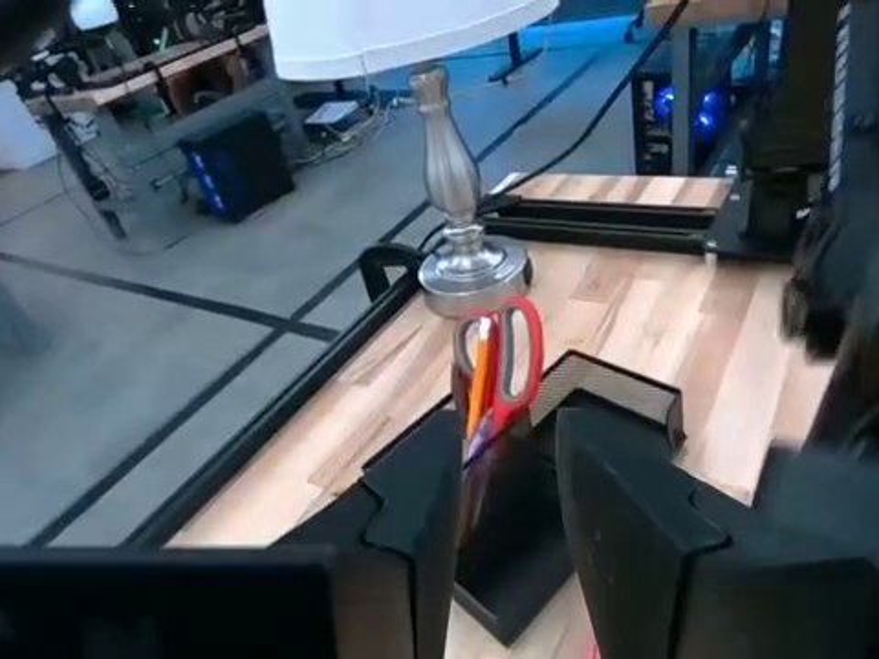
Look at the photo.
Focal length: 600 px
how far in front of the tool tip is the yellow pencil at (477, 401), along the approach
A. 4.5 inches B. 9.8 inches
B. 9.8 inches
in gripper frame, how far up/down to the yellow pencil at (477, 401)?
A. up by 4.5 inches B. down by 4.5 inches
B. down by 4.5 inches
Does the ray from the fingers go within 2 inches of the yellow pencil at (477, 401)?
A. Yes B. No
B. No
